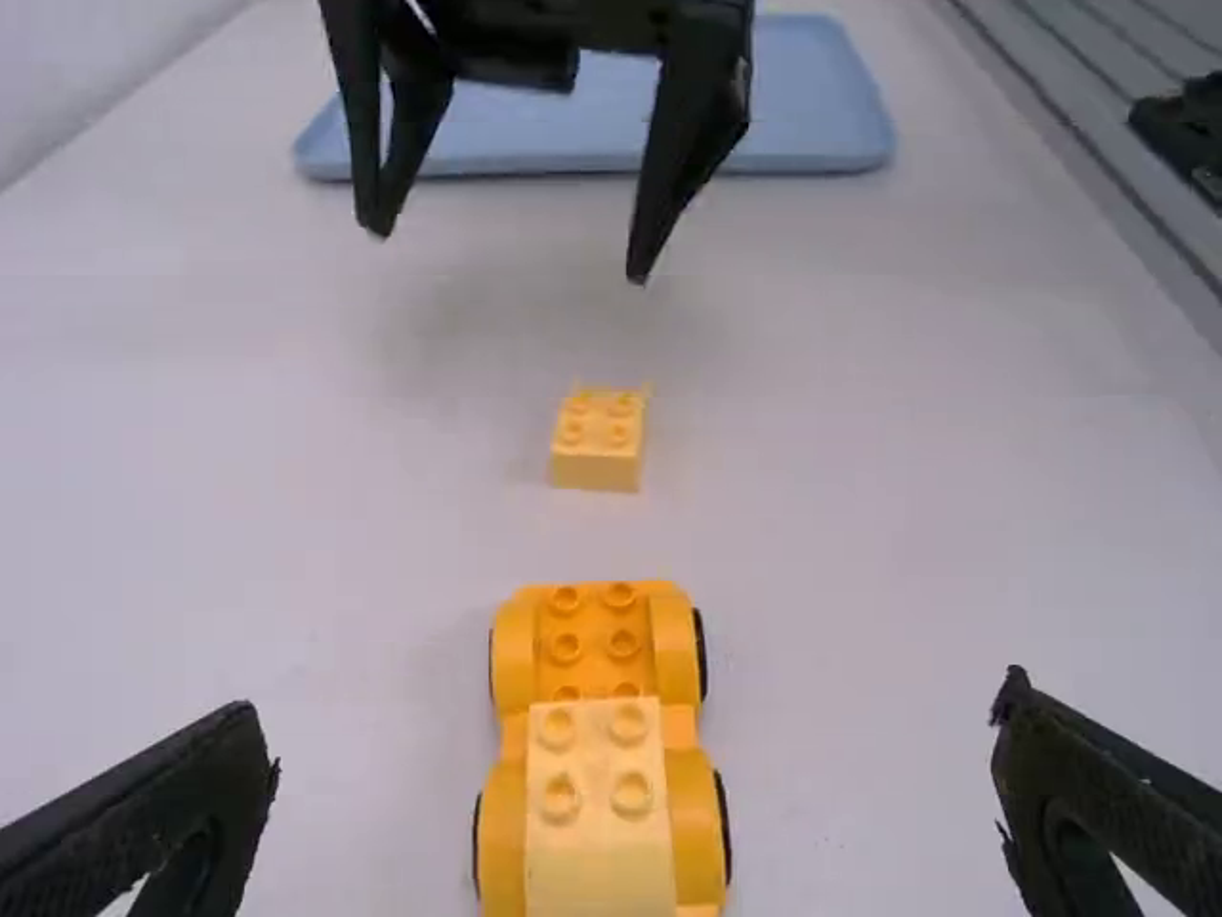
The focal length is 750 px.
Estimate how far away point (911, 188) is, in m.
0.437
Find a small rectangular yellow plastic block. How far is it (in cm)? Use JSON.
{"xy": [600, 425], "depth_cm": 27.9}
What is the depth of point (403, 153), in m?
0.268
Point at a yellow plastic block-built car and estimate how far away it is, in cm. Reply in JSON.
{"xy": [600, 807], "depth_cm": 16.5}
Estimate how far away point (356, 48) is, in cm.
23.4
